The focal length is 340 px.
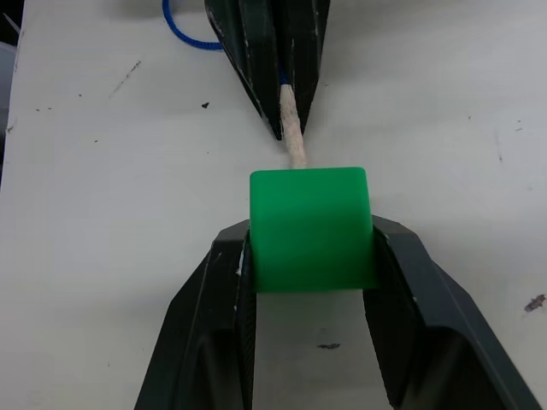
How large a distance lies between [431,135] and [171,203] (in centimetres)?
8.6

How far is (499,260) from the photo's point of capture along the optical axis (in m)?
0.095

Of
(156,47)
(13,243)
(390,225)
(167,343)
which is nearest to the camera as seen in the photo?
(167,343)

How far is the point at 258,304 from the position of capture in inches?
3.51

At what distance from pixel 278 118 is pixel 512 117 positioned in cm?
7.9

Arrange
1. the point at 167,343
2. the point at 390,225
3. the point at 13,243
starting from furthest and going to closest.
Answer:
the point at 13,243, the point at 390,225, the point at 167,343

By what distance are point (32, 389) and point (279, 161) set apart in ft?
0.314

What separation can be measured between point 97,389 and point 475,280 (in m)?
0.109

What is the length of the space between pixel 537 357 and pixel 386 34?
0.361 ft

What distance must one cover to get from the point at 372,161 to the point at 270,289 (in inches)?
2.18

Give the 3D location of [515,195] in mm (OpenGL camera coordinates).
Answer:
(74, 2, -101)

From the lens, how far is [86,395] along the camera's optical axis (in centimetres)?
9.0

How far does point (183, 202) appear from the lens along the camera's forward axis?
105 mm

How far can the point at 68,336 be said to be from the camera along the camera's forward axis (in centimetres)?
9.5

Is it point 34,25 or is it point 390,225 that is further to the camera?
point 34,25

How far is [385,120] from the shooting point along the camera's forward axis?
0.360ft

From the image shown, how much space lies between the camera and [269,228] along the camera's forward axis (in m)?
0.077

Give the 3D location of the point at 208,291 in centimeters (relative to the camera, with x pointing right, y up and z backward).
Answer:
(-1.2, -1.7, -6.4)

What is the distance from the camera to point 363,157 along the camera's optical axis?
10.6 centimetres

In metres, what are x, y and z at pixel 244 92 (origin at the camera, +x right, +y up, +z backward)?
(-0.010, 0.038, -0.117)

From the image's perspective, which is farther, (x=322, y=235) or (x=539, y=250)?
(x=539, y=250)

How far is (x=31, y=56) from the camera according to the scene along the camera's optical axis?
0.128 metres

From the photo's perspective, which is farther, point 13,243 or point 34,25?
point 34,25
